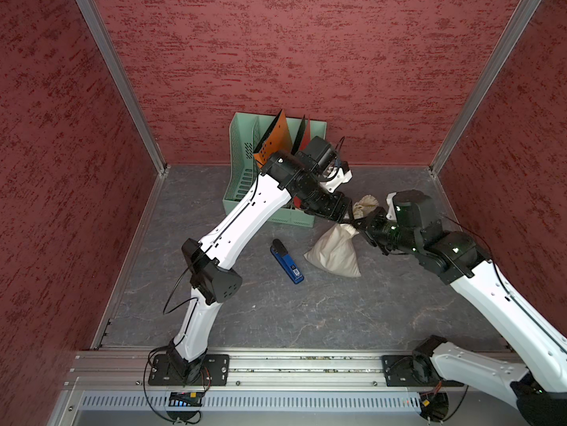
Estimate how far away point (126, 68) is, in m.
0.938
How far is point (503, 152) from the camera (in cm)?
89.4
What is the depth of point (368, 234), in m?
0.623
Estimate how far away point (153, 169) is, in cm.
122.8
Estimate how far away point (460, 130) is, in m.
1.099
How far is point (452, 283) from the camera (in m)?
0.485
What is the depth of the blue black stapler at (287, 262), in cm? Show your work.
Real size ≈ 15.3 cm
Endpoints: (272, 244), (302, 281)
Size in pixels = √((302 - 272)² + (281 - 244)²) = 48 px
Focal length ≈ 290 px
Depth = focal length · real size / size in pixels = 290 · 15.3 / 48 = 92.4 cm
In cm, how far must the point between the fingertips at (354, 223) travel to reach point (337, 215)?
10.3
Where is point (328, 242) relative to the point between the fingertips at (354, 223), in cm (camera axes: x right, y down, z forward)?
-5.3, 6.1, 7.1
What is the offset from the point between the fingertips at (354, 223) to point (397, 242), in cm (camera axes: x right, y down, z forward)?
5.2, 2.4, -14.8
